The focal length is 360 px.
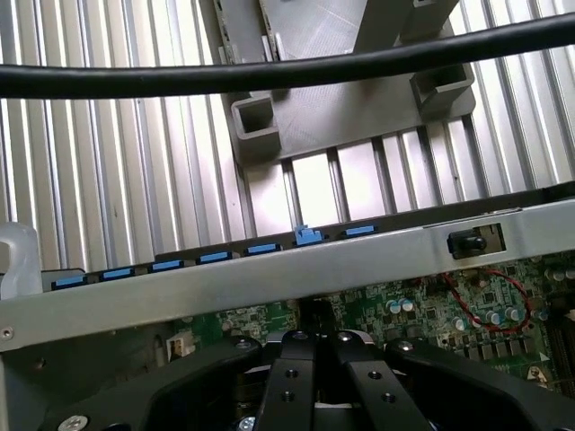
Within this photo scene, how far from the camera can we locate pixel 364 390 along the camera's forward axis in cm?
8.1

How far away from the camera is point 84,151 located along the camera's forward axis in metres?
0.304

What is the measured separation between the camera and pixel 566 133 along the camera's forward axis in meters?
0.299

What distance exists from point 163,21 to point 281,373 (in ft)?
1.083

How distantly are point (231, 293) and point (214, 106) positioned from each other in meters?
0.226

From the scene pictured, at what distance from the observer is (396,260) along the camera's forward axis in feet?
0.396

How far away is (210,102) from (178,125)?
0.112 feet

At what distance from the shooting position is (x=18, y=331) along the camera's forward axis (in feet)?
0.396

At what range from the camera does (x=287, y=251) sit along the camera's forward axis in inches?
4.81

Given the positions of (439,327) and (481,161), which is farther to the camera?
(481,161)

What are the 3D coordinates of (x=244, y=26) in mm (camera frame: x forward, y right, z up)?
(302, -36, 166)

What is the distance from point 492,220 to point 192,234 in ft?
0.748

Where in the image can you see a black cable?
(269,74)

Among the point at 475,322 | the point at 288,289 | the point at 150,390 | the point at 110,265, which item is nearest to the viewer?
the point at 150,390

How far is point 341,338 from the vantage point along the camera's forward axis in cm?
11.8

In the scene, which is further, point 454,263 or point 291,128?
point 291,128

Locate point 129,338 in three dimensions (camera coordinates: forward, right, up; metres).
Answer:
(0.216, -0.097, -0.073)

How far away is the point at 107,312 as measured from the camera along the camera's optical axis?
0.397ft
